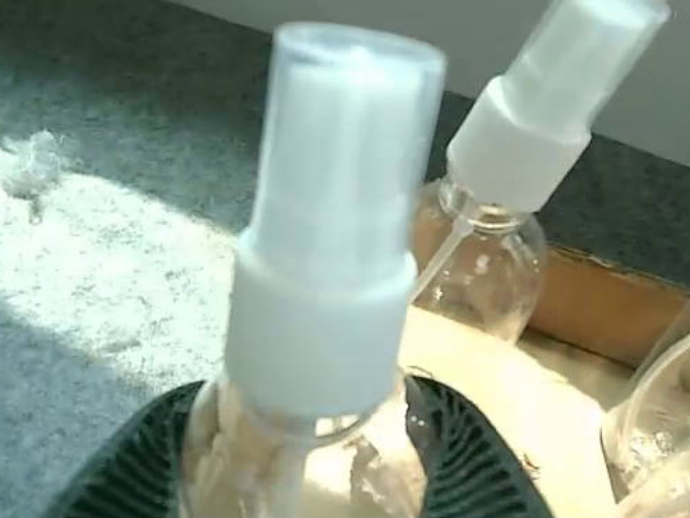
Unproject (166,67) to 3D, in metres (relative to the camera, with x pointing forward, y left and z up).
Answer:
(0.338, 0.095, 0.102)

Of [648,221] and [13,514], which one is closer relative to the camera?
[13,514]

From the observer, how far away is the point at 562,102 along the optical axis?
0.11m

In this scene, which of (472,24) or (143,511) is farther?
(472,24)

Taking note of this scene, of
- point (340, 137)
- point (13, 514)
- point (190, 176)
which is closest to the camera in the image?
point (340, 137)

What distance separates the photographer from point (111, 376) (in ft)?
0.69

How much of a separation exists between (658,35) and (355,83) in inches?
10.29

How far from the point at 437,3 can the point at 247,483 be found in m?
0.28

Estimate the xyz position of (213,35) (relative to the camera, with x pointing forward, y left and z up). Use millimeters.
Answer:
(365, 76, 129)

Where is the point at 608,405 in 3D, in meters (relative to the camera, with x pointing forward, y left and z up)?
(0.221, -0.092, -0.051)

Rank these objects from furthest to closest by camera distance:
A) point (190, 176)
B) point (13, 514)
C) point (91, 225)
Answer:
point (190, 176) → point (91, 225) → point (13, 514)

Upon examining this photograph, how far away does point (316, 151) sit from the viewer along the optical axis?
8.4 centimetres

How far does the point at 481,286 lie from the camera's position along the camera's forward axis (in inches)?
5.70

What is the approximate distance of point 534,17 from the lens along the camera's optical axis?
306mm

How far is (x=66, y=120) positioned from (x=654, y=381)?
0.890ft

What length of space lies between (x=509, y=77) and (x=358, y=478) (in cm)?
7.7

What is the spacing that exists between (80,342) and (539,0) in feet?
0.82

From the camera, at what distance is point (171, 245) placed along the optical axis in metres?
0.25

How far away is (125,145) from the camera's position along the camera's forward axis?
0.29 metres

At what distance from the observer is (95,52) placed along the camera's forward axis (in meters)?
0.34

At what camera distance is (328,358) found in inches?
3.55

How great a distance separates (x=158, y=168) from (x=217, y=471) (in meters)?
0.21

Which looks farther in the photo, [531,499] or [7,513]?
[7,513]
